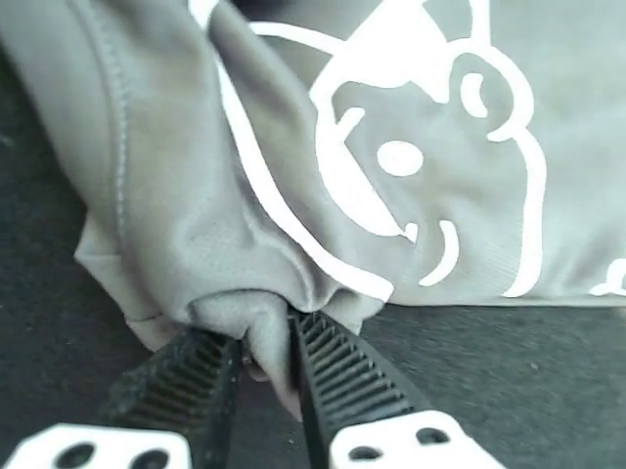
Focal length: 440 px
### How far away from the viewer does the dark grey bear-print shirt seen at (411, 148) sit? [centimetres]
That's 14.5 cm.

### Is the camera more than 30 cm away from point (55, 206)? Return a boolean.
false

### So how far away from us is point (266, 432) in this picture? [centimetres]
Roughly 15.3 cm from the viewpoint.

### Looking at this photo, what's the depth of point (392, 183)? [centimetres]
Approximately 14.9 cm.

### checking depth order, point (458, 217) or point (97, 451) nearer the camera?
Pretty sure it's point (97, 451).

